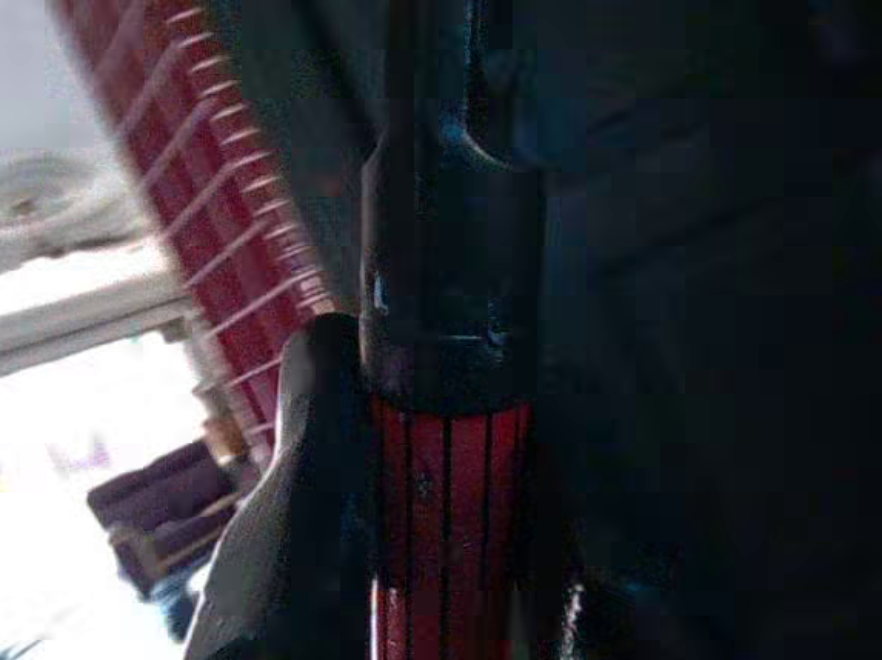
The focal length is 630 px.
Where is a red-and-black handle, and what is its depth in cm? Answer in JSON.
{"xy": [453, 214], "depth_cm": 6.5}
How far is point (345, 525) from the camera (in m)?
0.065
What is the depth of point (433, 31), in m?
0.063
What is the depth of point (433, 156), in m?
0.064
